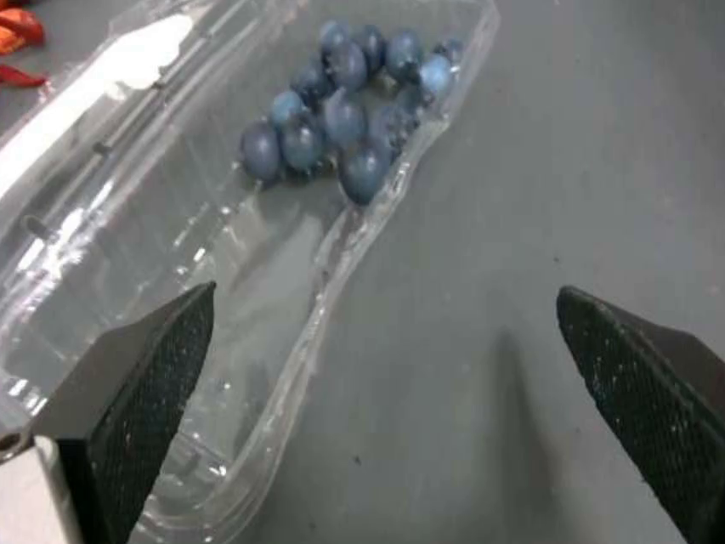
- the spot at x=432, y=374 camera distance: 135 millimeters.
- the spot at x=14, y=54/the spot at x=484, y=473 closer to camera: The spot at x=484, y=473.
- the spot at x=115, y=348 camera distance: 86 millimeters.
